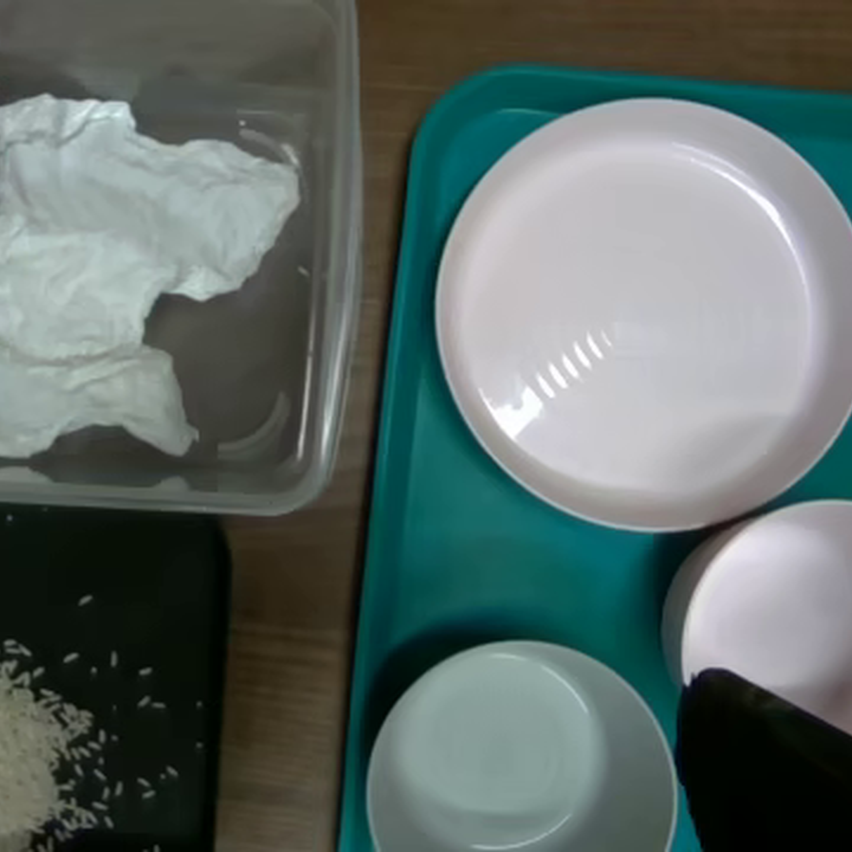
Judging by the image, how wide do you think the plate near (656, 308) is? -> around 188 mm
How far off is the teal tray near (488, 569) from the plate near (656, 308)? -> around 140 mm
